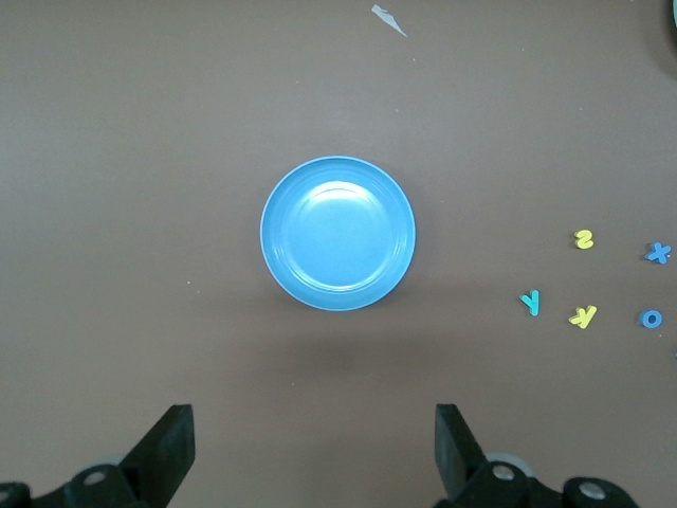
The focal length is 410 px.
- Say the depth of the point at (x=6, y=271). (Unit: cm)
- ~56.7 cm
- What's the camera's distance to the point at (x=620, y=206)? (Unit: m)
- ~0.531 m
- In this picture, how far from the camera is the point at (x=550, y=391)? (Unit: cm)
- ~56.4 cm
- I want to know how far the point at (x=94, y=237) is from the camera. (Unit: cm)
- ~55.7 cm
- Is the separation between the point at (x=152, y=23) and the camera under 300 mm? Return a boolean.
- false
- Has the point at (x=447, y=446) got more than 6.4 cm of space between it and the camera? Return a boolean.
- true
